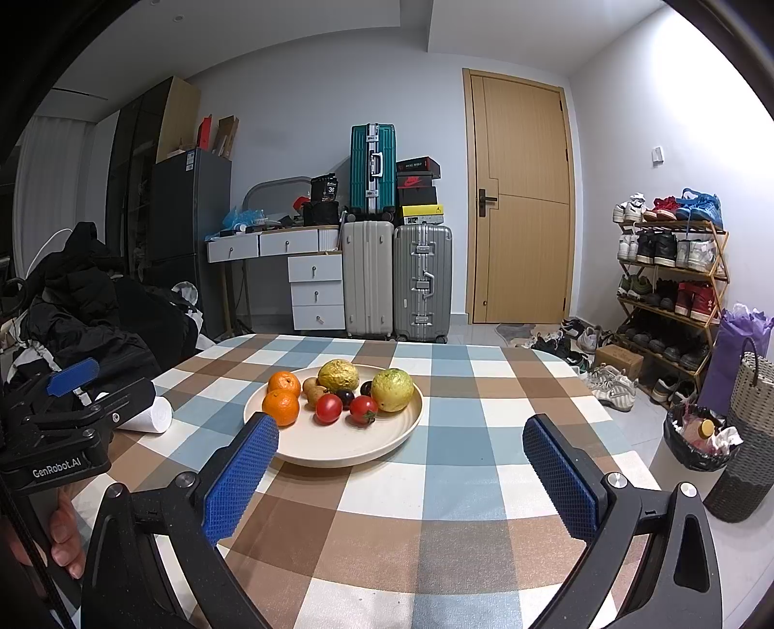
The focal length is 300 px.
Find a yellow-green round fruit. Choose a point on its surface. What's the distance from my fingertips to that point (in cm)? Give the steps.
Where the fingertips would meet: at (403, 416), depth ≈ 12.9 cm
Yellow-green round fruit: at (391, 387), depth ≈ 32.8 cm
Ahead = object depth − fingertip depth = 32.8 − 12.9 = 19.9 cm
Right of the fingertips ≈ -1.2 cm
Down from the fingertips ≈ 2.3 cm
Straight-line distance = √(ahead² + right² + down²) = √(19.9² + (-1.2)² + 2.3²) = 20.1 cm
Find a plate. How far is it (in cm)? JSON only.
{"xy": [342, 444], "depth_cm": 28.7}
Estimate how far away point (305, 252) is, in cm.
181.5
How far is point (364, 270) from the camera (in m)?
1.84
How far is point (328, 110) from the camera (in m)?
1.89
